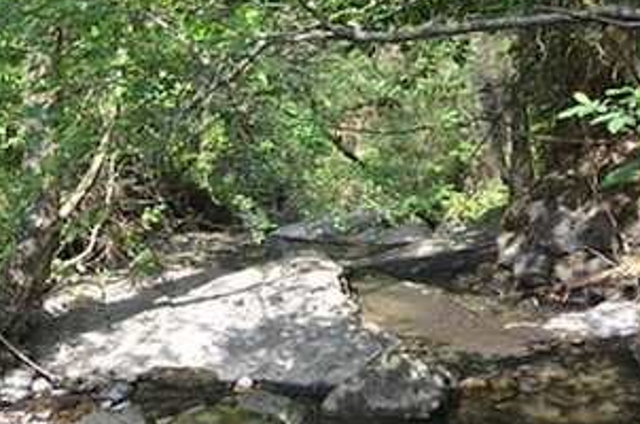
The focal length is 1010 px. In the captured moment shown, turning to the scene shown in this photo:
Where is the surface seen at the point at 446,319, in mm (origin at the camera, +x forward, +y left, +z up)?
(9452, -1171, -979)

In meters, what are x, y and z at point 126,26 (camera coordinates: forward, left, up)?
(3.11, 0.60, 0.58)

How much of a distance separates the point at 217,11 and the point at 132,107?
40 cm

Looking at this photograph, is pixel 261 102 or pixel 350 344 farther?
pixel 350 344

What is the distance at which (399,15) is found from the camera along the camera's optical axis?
194 inches

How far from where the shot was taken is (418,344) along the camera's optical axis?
28.5 ft

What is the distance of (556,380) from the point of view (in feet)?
25.1

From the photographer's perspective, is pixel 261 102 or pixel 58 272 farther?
pixel 58 272

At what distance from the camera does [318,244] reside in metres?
14.0

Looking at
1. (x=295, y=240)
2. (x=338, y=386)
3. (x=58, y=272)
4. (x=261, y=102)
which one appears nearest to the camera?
(x=261, y=102)

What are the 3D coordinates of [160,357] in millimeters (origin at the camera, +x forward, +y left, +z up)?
(8018, 1236, -1110)

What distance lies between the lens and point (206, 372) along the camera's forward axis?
309 inches

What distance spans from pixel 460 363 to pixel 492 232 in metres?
5.25

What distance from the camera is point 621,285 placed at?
31.5ft

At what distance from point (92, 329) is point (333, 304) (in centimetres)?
218

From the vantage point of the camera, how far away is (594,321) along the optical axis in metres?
8.95

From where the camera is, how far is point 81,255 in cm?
853

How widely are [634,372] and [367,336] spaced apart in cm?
212

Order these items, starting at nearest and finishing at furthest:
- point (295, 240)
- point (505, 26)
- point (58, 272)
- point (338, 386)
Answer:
point (505, 26), point (338, 386), point (58, 272), point (295, 240)

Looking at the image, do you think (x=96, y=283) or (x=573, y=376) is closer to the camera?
(x=573, y=376)

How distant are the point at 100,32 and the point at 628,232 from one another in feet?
26.0

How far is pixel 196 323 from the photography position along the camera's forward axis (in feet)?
28.4

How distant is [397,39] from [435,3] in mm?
2468
